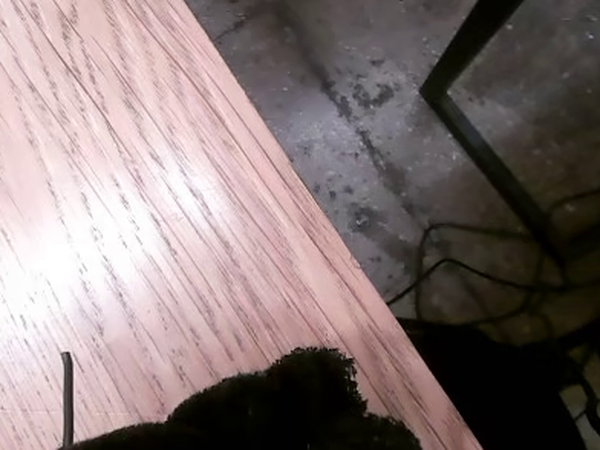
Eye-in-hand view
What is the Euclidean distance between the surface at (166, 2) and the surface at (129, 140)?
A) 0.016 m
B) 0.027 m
B
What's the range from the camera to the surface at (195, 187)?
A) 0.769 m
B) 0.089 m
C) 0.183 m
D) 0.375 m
B
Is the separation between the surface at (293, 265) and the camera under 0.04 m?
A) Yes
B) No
B
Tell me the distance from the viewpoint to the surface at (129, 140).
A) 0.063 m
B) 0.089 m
B
